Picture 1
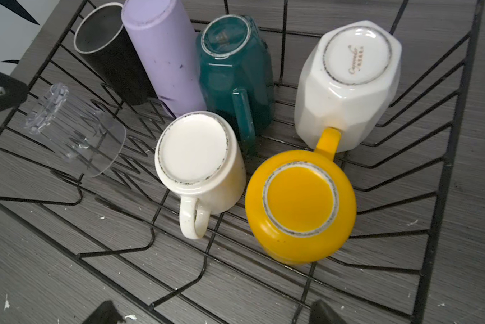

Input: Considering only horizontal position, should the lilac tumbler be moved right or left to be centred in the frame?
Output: Right
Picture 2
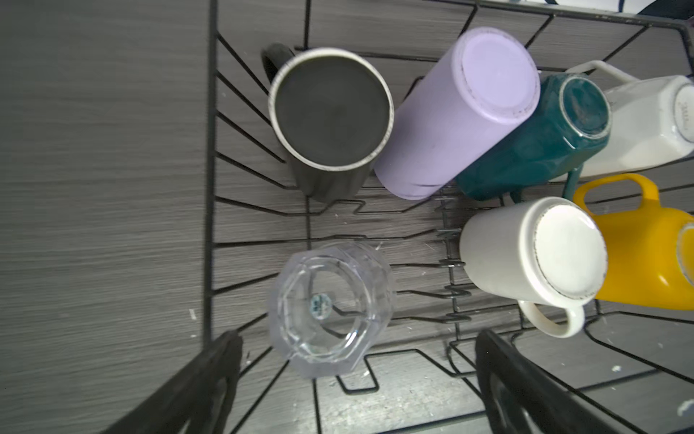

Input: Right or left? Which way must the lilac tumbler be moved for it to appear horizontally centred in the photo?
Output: Left
